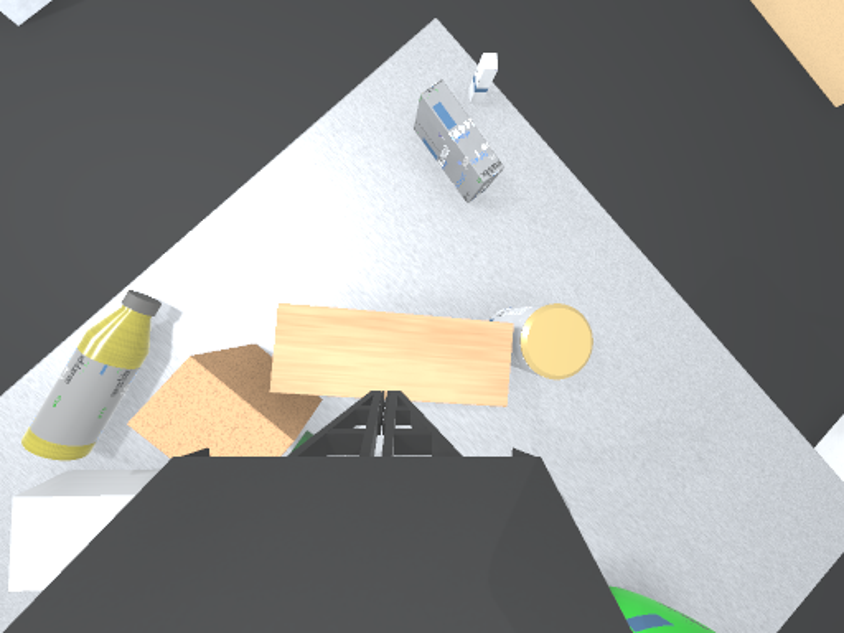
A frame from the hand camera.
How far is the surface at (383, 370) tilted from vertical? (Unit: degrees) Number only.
90
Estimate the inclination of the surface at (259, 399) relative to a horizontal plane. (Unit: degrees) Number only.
90
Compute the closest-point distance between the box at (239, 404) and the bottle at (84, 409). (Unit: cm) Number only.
6.7
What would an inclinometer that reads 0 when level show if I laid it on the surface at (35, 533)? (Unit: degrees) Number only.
0
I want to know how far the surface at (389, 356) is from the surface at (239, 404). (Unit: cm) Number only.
11.4
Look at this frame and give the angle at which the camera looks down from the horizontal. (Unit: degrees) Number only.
83
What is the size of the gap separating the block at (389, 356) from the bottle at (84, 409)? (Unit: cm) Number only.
13.6
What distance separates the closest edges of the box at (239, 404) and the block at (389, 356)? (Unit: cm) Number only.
0.8
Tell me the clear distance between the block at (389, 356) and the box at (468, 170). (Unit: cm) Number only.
13.5
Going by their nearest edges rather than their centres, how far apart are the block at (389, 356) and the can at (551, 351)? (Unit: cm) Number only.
0.9
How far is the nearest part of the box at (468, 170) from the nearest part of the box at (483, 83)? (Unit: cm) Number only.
4.7
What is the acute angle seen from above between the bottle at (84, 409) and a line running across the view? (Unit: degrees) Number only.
62
